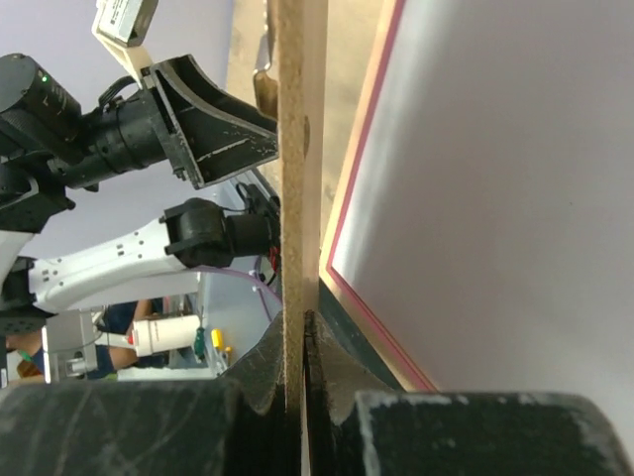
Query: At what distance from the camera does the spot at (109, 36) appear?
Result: Roughly 0.323 m from the viewpoint.
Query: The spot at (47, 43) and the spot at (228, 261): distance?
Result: 0.436 m or so.
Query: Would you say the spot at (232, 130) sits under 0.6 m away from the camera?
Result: yes
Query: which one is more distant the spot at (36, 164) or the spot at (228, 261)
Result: Looks like the spot at (228, 261).
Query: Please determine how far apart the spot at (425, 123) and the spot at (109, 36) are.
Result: I get 0.254 m.
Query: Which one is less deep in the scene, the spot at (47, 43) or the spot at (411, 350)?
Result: The spot at (411, 350), it seems.
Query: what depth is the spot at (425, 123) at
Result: Around 0.351 m.
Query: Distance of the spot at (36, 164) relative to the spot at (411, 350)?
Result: roughly 0.366 m
